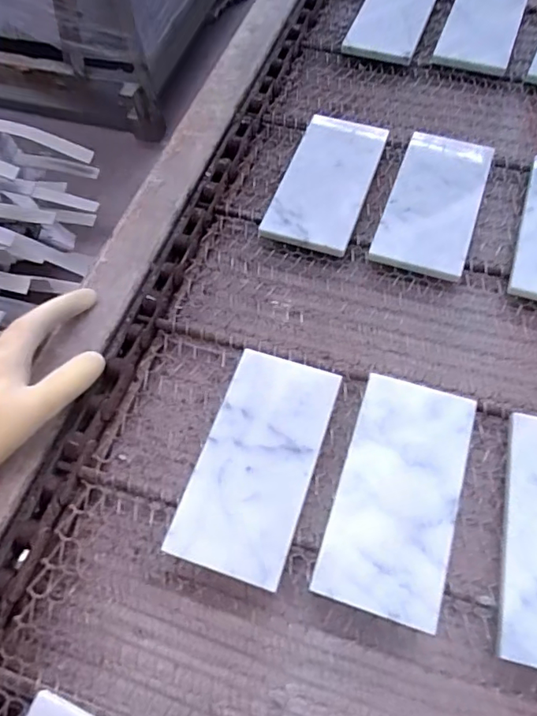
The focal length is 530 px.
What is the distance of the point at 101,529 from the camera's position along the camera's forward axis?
0.381 meters

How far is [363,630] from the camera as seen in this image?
34.3 cm

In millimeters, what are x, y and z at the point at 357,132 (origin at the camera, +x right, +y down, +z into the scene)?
(89, -226, 525)

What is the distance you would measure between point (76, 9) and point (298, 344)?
1.331m

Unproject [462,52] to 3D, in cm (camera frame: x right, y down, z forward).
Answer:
(22.3, -35.2, 60.1)

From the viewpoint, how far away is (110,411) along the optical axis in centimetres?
40.7

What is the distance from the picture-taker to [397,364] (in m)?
0.425

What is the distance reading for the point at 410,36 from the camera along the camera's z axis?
24.15 inches

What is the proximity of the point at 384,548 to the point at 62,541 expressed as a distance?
217 millimetres

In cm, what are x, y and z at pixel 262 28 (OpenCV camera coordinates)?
(-0.7, -40.6, 64.7)

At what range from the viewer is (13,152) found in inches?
48.96

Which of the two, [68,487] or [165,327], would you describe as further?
[165,327]

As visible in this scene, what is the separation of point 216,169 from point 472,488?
1.205ft

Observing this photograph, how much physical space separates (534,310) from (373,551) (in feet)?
0.799

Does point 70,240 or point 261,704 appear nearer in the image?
point 261,704

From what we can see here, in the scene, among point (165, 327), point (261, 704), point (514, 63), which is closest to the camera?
point (261, 704)

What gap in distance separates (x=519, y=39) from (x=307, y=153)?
0.323 m

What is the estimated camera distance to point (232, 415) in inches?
15.30

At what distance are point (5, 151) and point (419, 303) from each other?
1.160 m

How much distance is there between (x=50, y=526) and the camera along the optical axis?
373 millimetres

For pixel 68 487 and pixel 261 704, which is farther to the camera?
pixel 68 487

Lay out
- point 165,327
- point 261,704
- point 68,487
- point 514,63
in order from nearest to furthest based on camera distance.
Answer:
1. point 261,704
2. point 68,487
3. point 165,327
4. point 514,63

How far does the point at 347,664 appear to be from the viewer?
338mm
